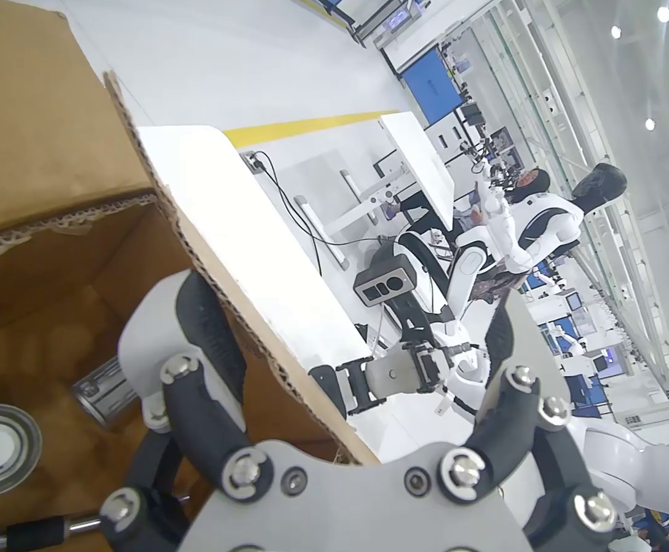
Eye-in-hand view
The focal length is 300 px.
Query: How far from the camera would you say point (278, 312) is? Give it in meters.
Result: 0.450 meters
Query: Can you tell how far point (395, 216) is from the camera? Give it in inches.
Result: 106.3 inches
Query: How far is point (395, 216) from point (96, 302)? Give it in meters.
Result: 2.614 meters
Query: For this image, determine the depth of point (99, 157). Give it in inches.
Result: 6.5 inches
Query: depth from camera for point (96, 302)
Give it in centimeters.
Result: 27.4 centimeters
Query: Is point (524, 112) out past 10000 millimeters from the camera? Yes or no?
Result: no
